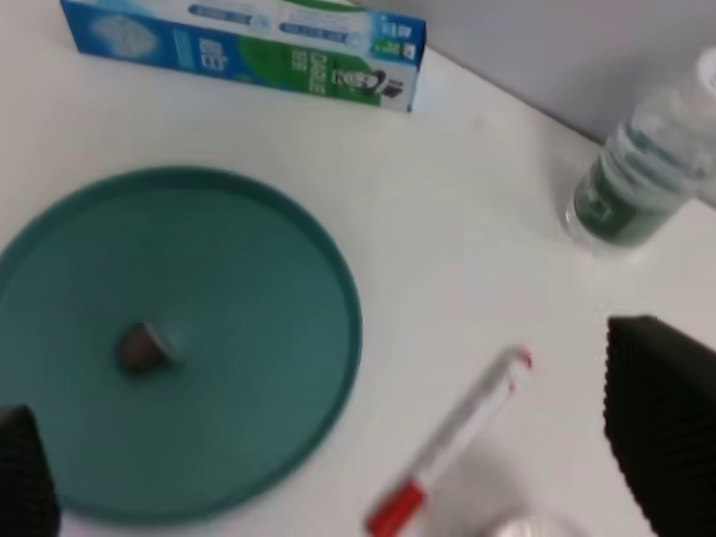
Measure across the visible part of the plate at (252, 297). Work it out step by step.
True size: about 20.4 cm
Opposite edges: (42, 216), (294, 468)
Size in the image = sqrt((294 - 42)^2 + (468 - 216)^2) = 356 px
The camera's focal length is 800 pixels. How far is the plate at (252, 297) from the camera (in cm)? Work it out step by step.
Depth = focal length * true size / size in the image = 800 * 20.4 / 356 = 45.8 cm
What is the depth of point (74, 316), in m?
0.456
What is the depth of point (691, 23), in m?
0.448
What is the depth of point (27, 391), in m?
0.431
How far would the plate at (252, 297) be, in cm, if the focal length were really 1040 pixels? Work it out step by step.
Depth = focal length * true size / size in the image = 1040 * 20.4 / 356 = 59.6 cm
